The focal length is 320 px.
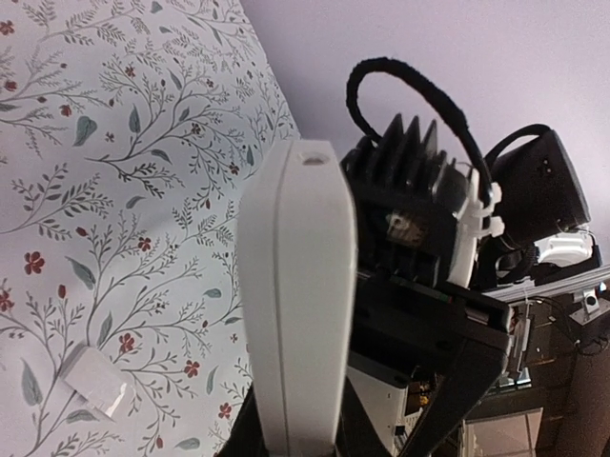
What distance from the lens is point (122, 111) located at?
0.268 metres

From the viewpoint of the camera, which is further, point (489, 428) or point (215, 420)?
point (489, 428)

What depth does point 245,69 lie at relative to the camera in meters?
0.505

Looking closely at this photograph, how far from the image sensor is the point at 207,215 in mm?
347

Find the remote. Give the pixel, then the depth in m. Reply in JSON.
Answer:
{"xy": [295, 286], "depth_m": 0.040}

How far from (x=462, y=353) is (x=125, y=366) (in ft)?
0.772

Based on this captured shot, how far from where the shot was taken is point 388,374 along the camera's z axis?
0.507ft

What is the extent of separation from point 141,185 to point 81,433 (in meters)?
0.218

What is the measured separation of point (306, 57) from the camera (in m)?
0.611

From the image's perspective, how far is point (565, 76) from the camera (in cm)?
46.1

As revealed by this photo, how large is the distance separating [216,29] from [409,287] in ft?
1.637

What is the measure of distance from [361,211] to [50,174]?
23.3 cm

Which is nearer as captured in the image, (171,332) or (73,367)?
(73,367)

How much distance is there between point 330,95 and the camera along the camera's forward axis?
636mm

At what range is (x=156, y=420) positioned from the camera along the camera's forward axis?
21.9cm

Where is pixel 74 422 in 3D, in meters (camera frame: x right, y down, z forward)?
(-0.159, 0.139, 0.159)

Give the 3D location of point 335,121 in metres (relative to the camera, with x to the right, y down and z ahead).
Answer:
(0.071, -0.215, 0.659)

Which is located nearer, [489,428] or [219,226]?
[219,226]
